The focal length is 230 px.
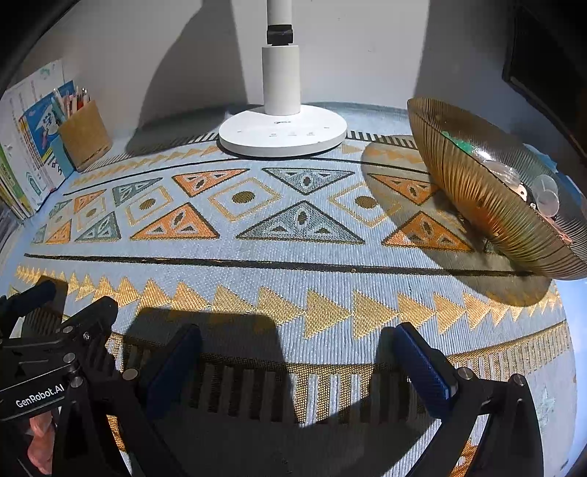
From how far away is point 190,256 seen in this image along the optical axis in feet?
0.467

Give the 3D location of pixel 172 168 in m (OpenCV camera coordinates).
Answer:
(-0.139, -0.103, 0.214)

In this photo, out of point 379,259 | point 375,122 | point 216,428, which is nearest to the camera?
point 216,428

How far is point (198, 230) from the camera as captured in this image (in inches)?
6.13

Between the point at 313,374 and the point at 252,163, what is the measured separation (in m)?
0.193

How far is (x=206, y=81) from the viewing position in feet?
0.859

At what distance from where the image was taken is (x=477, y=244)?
0.485 feet

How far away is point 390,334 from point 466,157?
113 millimetres

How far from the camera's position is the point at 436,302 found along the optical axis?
12.0 centimetres

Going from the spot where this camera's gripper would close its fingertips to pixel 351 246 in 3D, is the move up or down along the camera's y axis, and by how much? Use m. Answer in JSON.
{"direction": "up", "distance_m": 0.045}

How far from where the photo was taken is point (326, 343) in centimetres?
10.9

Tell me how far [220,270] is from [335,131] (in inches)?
7.66

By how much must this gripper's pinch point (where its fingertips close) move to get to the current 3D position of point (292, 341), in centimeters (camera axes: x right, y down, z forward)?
(-0.3, 0.5, -1.9)

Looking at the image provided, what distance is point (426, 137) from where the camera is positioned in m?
0.127

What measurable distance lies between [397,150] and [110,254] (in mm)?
321

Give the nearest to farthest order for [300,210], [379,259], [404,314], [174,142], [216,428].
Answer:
[216,428] < [404,314] < [379,259] < [300,210] < [174,142]

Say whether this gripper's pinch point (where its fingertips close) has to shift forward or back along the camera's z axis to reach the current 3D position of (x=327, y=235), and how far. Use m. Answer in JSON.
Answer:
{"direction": "forward", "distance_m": 0.023}

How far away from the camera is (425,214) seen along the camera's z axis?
166 mm

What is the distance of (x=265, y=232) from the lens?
0.153m

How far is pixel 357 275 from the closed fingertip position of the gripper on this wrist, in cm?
4.5

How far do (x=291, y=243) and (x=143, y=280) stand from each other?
0.107 m

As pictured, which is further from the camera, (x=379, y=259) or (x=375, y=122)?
(x=375, y=122)

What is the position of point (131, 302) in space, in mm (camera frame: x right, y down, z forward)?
(-110, 28, 120)

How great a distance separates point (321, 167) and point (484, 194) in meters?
0.146

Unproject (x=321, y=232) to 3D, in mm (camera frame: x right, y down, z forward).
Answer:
(17, -18, 153)

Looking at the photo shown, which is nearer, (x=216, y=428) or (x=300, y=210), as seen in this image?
(x=216, y=428)
